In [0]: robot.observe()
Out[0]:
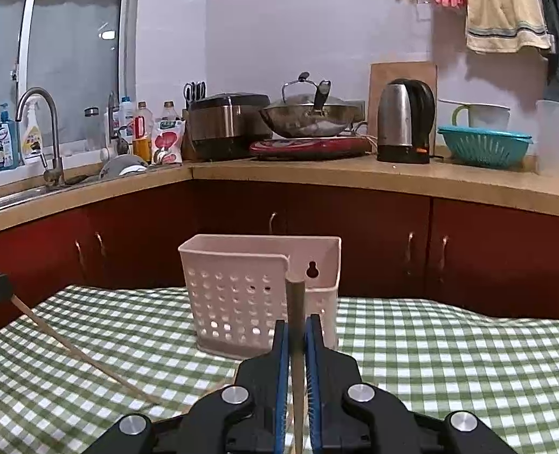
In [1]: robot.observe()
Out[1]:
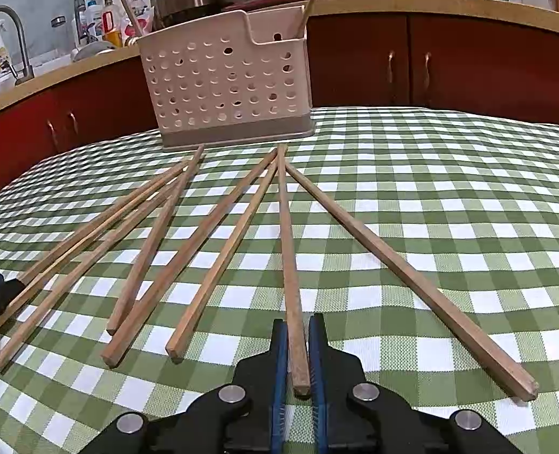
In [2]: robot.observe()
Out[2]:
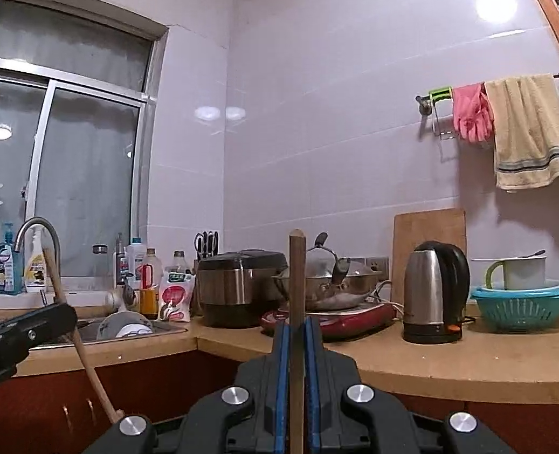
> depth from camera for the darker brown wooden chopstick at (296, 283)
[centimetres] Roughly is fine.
11 centimeters
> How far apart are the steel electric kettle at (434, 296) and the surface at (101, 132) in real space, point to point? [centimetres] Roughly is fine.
164 centimeters
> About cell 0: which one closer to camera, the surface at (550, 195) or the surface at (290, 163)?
the surface at (550, 195)
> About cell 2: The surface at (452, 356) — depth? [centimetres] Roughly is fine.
54 centimeters
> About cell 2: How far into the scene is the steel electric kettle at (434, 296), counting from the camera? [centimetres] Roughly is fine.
67 centimeters
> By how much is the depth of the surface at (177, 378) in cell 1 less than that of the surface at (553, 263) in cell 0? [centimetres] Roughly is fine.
35 centimeters
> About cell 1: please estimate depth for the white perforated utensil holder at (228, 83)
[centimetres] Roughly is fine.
32 centimeters
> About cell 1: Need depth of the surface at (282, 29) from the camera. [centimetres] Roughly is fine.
33 centimeters
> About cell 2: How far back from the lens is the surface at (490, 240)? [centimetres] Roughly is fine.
89 centimeters
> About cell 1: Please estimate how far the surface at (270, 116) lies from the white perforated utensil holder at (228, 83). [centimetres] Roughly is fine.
6 centimeters
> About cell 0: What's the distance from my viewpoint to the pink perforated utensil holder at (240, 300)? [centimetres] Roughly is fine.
37 centimeters
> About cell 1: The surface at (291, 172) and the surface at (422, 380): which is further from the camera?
the surface at (291, 172)
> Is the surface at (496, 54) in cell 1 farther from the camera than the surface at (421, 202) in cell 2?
nope
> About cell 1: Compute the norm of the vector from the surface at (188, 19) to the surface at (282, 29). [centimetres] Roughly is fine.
81 centimeters
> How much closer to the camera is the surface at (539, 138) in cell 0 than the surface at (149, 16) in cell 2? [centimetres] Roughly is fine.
80 centimeters
